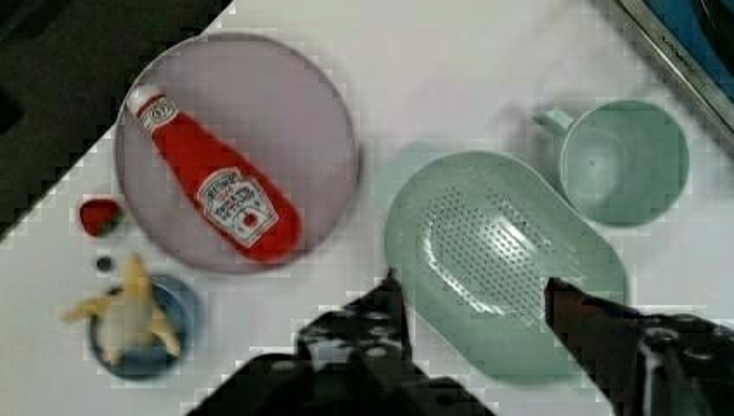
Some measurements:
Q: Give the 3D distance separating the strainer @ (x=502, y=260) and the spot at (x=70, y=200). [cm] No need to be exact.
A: My estimate is 47 cm.
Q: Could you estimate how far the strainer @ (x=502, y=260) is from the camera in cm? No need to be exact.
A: Its depth is about 57 cm.
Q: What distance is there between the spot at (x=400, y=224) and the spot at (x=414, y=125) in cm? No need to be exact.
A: It comes to 11 cm.
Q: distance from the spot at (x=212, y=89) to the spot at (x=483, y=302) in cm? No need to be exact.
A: Approximately 37 cm.
